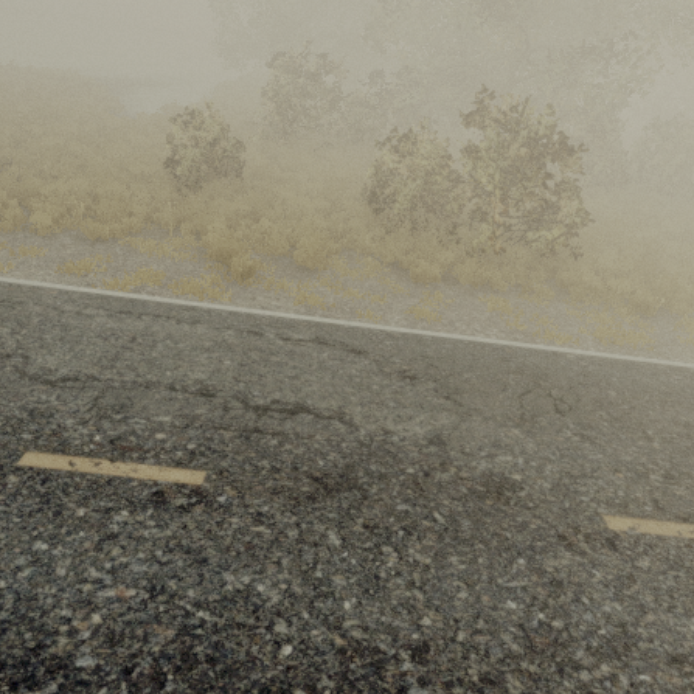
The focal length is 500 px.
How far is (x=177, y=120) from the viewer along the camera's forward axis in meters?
12.7

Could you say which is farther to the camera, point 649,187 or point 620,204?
point 649,187

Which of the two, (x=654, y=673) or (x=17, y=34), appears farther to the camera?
(x=17, y=34)

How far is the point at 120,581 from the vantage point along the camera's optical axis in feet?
12.9

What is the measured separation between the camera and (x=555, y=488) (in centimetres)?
538

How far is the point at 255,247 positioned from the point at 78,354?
4.88 metres

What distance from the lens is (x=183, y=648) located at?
3598 millimetres

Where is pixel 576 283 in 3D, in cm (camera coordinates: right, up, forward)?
(497, 137, 1074)

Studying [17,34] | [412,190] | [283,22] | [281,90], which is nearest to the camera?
[412,190]

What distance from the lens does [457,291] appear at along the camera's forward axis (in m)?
10.0

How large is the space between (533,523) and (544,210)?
740 cm

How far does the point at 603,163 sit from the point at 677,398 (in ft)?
43.6

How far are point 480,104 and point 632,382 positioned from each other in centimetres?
659

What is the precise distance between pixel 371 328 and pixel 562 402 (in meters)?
3.02

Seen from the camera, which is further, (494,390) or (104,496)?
(494,390)

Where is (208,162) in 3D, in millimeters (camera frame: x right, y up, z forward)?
(-3728, 4977, 13429)

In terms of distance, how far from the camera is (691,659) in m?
3.99

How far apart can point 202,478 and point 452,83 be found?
20.6 m

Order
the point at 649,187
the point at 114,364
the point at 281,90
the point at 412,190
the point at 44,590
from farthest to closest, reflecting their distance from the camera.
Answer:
1. the point at 649,187
2. the point at 281,90
3. the point at 412,190
4. the point at 114,364
5. the point at 44,590

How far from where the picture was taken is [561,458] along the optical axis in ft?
19.0

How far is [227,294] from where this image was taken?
28.0 feet

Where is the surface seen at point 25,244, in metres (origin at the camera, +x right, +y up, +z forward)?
(-6.02, 1.91, 9.32)

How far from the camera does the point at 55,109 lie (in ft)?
58.3
